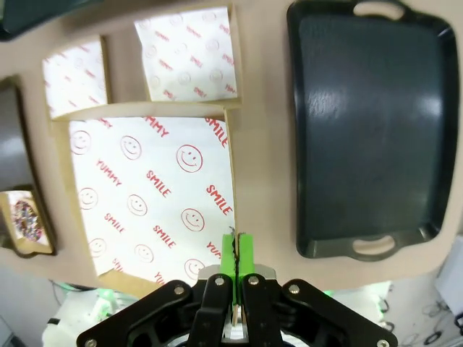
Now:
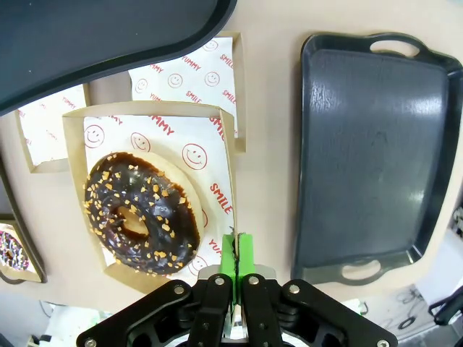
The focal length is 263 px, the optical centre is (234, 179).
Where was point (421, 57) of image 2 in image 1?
[407, 18]
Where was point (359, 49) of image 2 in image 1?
[344, 13]
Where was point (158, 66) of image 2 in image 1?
[164, 35]
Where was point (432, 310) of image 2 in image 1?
[459, 320]
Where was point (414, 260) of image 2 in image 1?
[431, 237]
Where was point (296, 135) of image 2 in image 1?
[293, 95]
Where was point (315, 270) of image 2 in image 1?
[324, 242]
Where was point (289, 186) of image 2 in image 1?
[289, 146]
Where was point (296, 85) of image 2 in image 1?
[288, 49]
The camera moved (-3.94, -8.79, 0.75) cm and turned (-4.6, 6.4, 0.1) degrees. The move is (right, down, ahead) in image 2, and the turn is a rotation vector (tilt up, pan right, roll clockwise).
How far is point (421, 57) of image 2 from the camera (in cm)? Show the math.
In image 1: (407, 18)
Lens distortion: too large to triangulate
Depth by eye ≈ 28.0 cm
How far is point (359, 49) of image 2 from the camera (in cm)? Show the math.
In image 1: (344, 13)
Lens distortion: too large to triangulate
Depth by eye ≈ 28.2 cm
